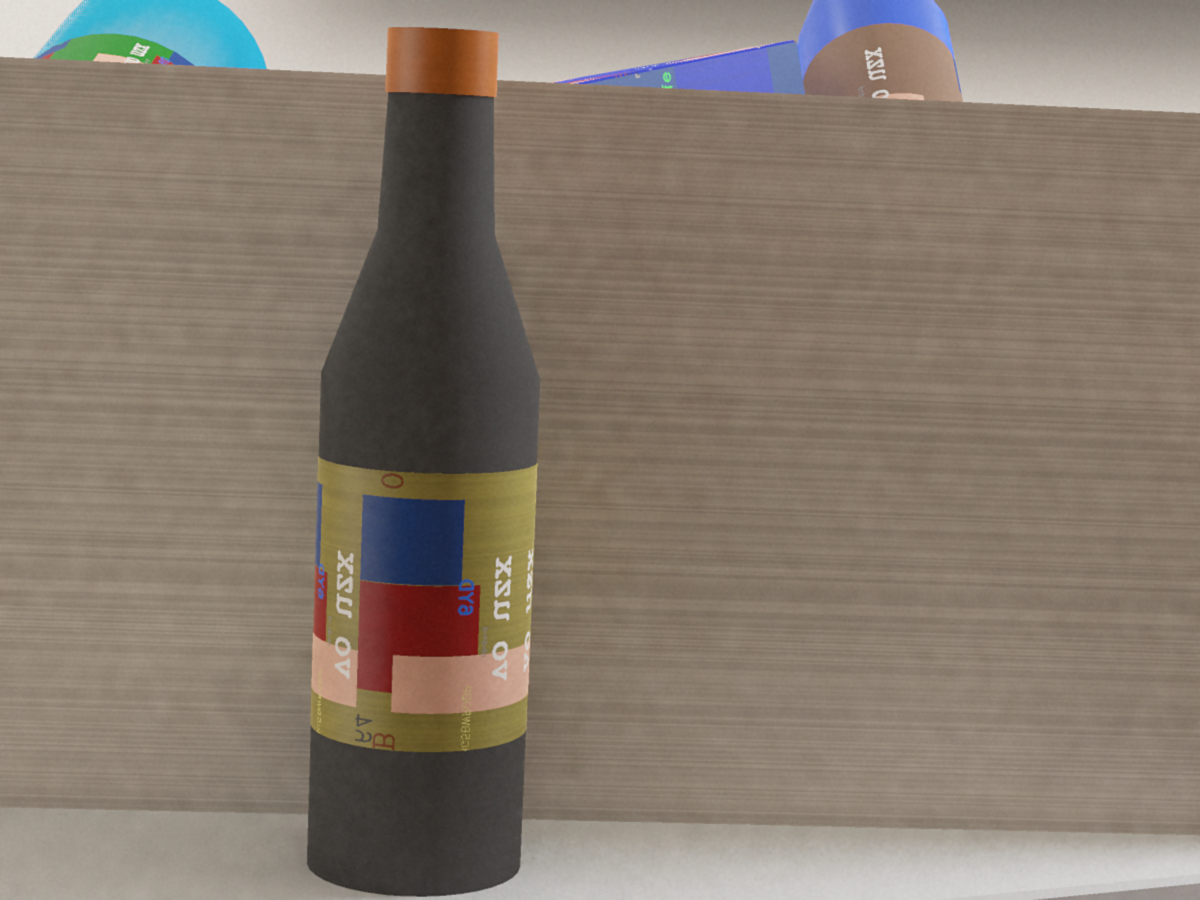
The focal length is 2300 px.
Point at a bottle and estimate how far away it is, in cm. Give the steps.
Location: (425, 510)
Endpoints: (318, 458), (536, 465)
Size in pixels = √((536 − 318)² + (465 − 458)²) = 218 px
Real size ≈ 5.9 cm
Depth = focal length × real size / size in pixels = 2300 × 5.9 / 218 = 62.2 cm
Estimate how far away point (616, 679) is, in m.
0.69
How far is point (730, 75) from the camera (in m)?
0.81
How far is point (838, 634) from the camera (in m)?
0.69
